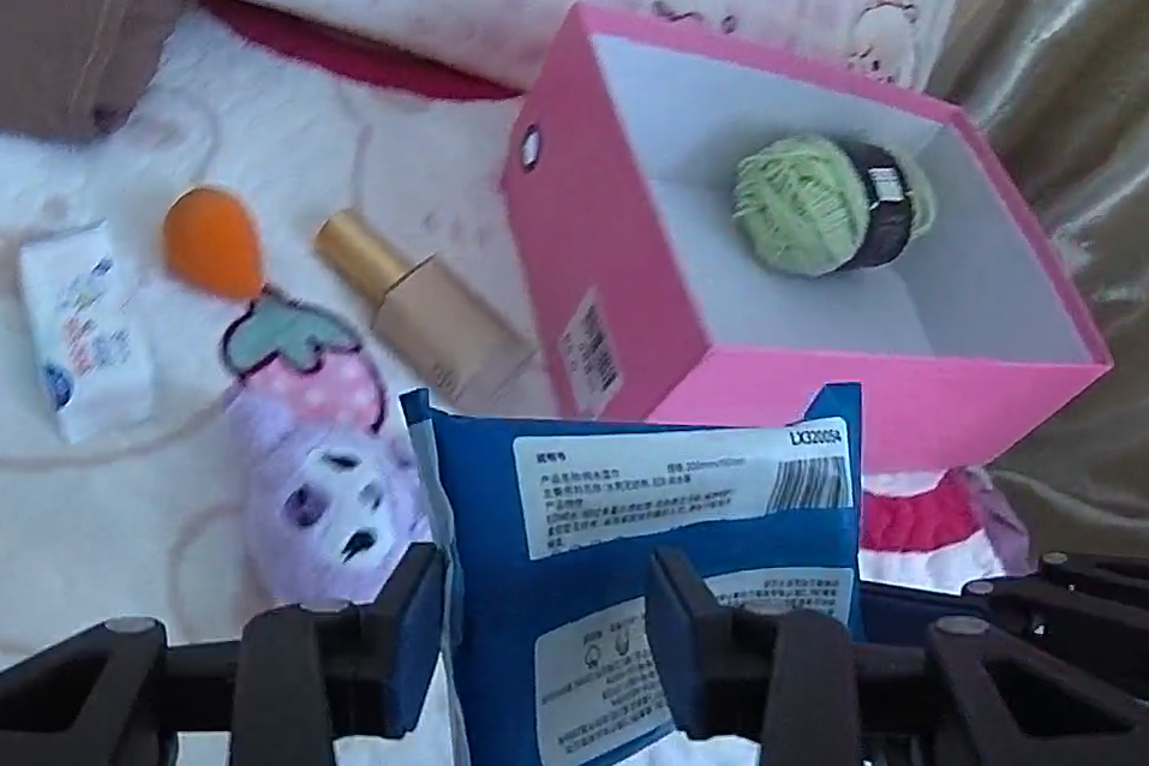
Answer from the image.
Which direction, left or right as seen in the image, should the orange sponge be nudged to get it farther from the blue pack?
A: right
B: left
B
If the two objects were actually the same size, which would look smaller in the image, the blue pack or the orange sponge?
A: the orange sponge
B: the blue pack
A
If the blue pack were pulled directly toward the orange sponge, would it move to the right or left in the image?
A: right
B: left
B
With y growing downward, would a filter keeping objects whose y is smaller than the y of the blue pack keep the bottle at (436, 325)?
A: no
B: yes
B
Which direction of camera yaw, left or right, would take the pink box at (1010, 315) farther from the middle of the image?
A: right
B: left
B
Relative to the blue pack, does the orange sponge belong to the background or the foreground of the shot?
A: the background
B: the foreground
A
